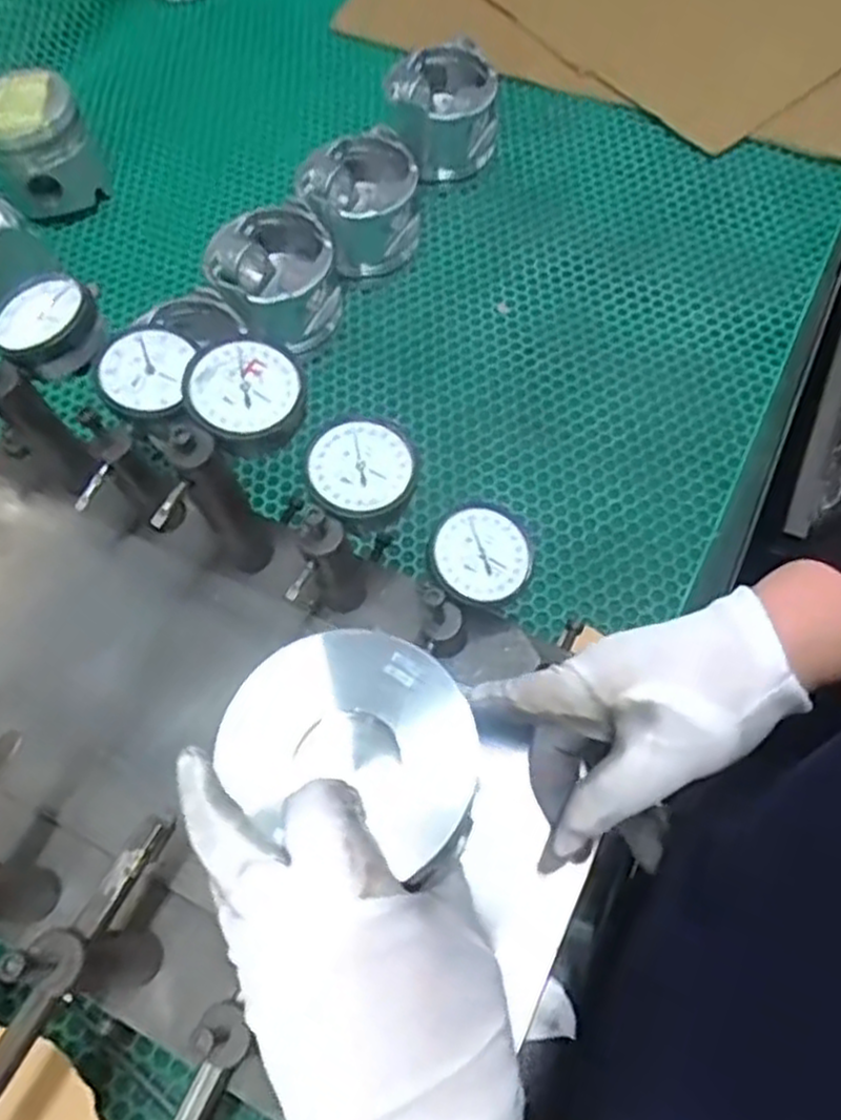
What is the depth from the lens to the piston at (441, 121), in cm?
77.0
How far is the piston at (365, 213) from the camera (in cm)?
70.5
